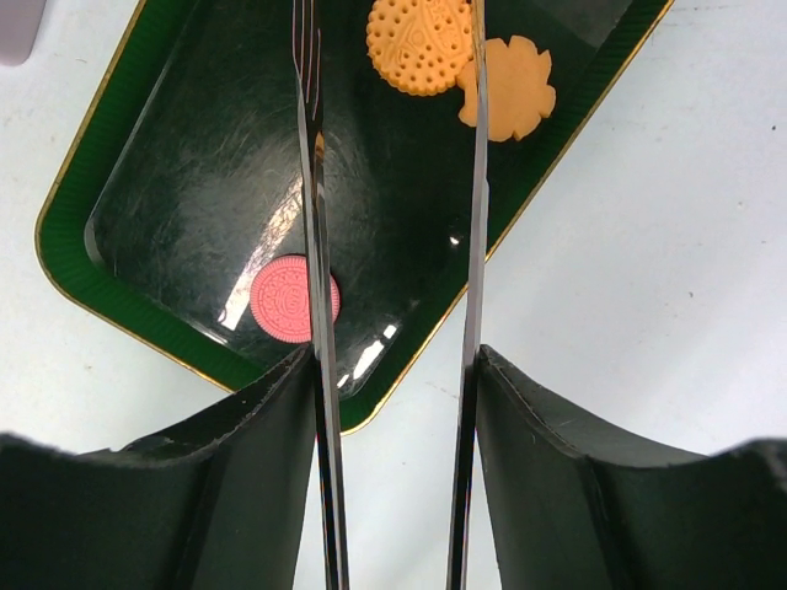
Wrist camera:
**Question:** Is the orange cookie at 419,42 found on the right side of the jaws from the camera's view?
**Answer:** Yep.

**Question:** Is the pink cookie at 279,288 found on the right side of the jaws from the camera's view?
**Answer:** Nope.

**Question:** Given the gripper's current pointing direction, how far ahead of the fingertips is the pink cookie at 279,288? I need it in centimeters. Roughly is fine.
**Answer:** 7 centimeters in the pointing direction.

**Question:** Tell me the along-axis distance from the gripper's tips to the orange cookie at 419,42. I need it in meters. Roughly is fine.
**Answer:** About 0.13 meters, forward only.

